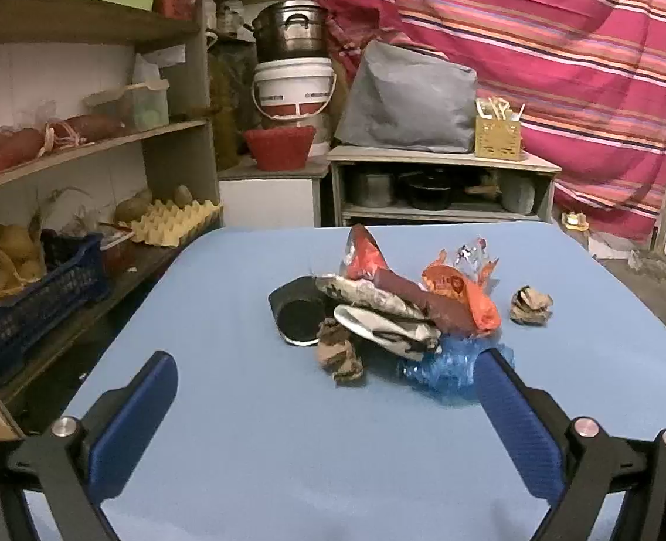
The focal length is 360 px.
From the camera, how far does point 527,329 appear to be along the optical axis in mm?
375

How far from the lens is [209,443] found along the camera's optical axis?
0.27 m

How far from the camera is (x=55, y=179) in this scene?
0.66m

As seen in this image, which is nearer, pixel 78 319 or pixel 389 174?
pixel 78 319

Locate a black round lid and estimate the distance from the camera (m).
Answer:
[299, 321], 0.374 m

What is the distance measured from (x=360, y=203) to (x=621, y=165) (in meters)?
1.29

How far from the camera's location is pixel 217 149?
3.593 ft

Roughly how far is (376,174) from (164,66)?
0.78m

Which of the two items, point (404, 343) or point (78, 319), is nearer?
point (404, 343)

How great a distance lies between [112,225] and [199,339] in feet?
1.73

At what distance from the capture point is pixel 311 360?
361mm

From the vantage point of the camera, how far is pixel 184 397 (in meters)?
0.31

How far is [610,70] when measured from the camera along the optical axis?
3.442 ft

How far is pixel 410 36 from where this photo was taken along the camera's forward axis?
120.1 cm

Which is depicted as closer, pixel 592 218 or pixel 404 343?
pixel 404 343

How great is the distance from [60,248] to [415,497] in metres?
0.78

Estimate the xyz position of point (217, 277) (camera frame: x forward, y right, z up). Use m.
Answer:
(0.522, -0.172, -0.012)

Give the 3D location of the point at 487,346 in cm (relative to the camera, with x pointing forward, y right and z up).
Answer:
(30.4, 14.0, -7.0)
